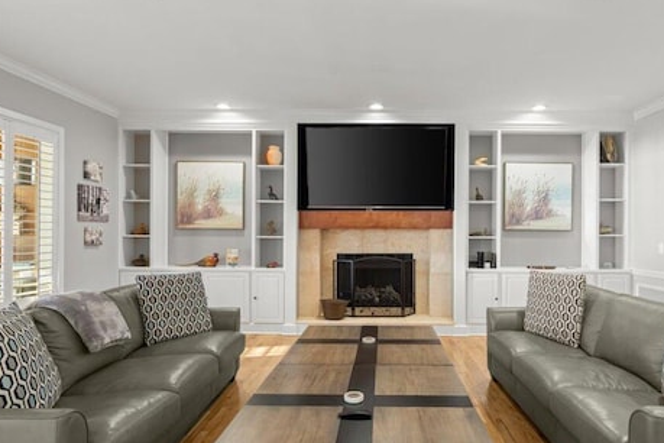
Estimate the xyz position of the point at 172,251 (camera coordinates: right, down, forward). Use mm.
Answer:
(-1997, 380, 6593)

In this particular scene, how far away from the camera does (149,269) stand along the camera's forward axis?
6.26 m

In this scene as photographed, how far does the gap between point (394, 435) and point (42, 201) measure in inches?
169

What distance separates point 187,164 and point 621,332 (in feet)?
17.0

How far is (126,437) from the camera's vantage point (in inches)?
87.1

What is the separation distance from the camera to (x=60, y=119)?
5.19 m

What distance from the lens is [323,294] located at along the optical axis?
6.42 meters

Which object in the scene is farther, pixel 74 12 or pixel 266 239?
pixel 266 239

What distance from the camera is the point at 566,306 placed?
3628 mm

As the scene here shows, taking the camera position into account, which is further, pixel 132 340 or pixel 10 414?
pixel 132 340

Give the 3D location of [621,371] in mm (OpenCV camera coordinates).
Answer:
(1724, 892, 2874)

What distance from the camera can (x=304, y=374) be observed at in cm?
277

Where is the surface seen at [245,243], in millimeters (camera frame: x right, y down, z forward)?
(-1085, 288, 6530)

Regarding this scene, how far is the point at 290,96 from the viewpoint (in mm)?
5382

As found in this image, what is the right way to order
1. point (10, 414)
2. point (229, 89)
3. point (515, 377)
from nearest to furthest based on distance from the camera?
point (10, 414)
point (515, 377)
point (229, 89)

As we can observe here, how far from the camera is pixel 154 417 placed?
2458mm

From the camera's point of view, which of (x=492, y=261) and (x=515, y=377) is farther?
(x=492, y=261)

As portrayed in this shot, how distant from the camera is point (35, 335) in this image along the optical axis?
8.01ft

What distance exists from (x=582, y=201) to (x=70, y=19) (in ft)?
18.3

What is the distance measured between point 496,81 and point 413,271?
8.56 feet

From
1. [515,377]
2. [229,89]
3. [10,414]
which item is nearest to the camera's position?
[10,414]

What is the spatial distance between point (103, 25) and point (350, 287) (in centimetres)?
391

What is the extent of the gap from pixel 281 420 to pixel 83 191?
4.34 meters
